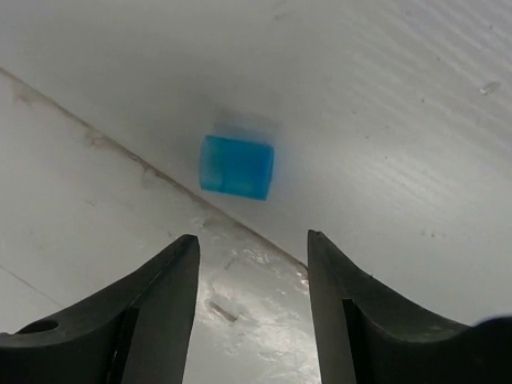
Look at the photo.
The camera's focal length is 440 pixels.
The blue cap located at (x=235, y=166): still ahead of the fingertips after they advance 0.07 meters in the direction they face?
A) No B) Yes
A
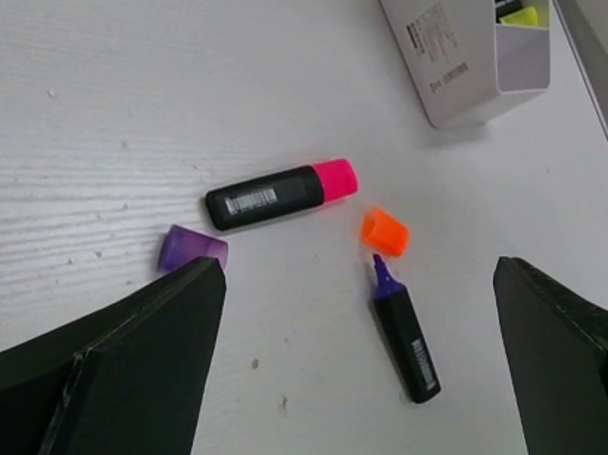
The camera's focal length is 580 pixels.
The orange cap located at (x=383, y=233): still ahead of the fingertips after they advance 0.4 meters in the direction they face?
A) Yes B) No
B
